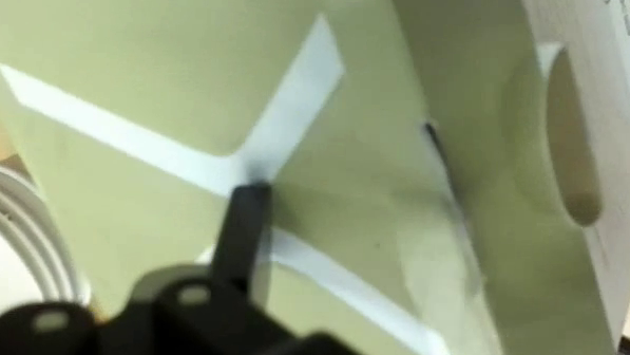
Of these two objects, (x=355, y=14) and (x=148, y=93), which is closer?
(x=355, y=14)

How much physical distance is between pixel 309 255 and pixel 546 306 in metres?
0.048

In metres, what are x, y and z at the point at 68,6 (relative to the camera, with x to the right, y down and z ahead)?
(-0.051, -0.036, 0.162)

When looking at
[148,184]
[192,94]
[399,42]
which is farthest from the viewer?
[148,184]

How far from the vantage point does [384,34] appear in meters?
0.126

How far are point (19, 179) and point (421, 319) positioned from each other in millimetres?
229

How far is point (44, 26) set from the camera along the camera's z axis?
16.9 cm

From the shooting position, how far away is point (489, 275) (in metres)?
0.141

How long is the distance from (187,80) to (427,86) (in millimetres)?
51

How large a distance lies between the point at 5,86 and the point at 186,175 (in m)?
0.055

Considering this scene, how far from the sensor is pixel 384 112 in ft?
0.436

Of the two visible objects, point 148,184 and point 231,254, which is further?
point 148,184

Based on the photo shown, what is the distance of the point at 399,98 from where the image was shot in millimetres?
130

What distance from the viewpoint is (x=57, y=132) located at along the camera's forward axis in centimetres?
18.7

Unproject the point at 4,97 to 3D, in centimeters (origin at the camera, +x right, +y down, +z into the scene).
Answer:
(-7.5, -2.0, 19.1)

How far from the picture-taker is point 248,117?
0.491ft

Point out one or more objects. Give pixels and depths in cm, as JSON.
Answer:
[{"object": "carton", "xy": [167, 6], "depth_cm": 14.7}]

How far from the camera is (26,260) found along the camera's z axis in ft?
1.029
